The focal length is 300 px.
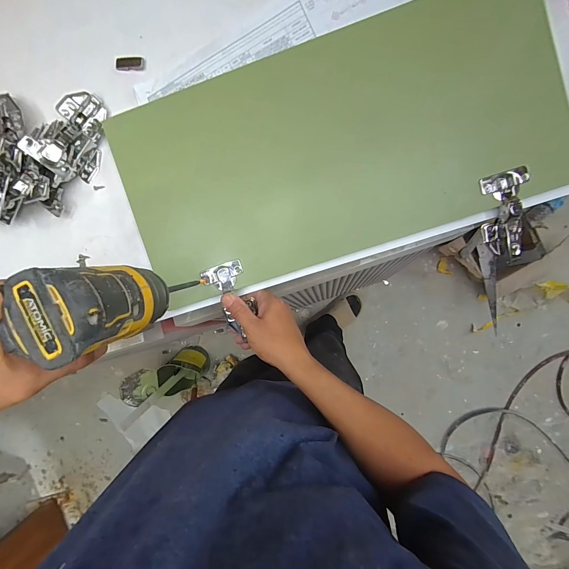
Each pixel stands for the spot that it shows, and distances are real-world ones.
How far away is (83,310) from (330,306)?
1169 millimetres

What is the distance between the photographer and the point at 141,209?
43.1 cm

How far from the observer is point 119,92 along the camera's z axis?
437 mm

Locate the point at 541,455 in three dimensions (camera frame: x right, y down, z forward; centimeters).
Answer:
(113.8, 75.7, 131.4)

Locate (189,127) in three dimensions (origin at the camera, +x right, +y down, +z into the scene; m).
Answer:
(-0.136, -0.224, 0.424)

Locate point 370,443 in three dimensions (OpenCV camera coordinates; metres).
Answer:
(0.102, 0.188, 0.351)

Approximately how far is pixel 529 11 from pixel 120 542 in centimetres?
70.5

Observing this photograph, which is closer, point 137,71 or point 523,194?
point 523,194

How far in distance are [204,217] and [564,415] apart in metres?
1.702

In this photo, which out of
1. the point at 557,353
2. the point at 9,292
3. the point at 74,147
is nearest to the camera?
the point at 9,292

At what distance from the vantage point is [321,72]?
412mm

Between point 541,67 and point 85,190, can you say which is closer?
point 541,67

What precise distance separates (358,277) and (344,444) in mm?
954

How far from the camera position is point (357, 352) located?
1.336m

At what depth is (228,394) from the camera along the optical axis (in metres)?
0.424

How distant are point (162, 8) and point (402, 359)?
4.441 feet

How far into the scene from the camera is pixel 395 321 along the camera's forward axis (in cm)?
130.3

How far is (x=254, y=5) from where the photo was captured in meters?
0.417

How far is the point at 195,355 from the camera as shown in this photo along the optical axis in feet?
4.295

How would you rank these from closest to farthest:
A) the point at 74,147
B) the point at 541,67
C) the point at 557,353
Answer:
the point at 541,67 < the point at 74,147 < the point at 557,353

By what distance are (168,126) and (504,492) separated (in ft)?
6.155

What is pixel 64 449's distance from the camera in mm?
1473

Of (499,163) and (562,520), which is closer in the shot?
(499,163)
